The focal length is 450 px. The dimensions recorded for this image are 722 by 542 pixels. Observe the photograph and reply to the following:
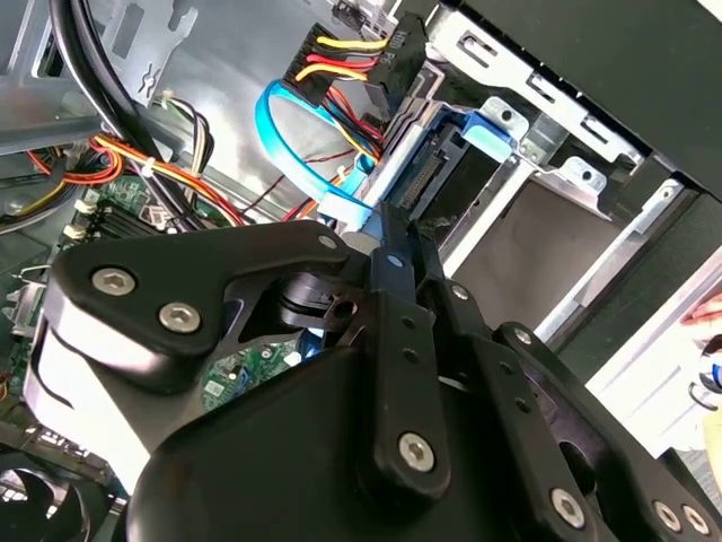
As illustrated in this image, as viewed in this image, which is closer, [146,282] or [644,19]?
[146,282]

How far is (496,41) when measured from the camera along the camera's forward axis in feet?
0.431

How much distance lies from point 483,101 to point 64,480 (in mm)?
375

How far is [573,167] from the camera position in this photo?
15.6 centimetres

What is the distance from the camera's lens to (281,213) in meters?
0.329

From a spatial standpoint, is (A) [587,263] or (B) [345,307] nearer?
(B) [345,307]

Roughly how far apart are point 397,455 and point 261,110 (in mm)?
131

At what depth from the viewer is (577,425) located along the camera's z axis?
98 mm

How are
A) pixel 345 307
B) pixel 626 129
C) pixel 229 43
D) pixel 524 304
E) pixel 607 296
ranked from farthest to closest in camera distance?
1. pixel 229 43
2. pixel 524 304
3. pixel 607 296
4. pixel 626 129
5. pixel 345 307

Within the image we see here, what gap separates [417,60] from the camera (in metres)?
0.135

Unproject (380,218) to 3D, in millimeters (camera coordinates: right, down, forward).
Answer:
(7, -16, 149)

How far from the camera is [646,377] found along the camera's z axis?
0.380 metres

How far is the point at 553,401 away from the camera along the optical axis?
10.2 cm

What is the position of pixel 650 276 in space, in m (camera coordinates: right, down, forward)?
(0.101, 0.003, 0.154)

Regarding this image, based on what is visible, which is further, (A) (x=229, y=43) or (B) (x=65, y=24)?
(A) (x=229, y=43)

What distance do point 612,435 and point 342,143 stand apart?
25.3cm

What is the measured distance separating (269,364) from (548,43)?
29.2 cm

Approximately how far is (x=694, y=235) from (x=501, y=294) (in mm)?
119

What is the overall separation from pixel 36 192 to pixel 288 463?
1.072 feet

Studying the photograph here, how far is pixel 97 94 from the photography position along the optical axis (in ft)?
0.626

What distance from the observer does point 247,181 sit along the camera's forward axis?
32.0cm

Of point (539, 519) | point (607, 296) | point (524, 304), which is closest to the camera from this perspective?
point (539, 519)

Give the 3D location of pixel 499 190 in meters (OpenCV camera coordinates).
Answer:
(0.051, -0.029, 0.164)
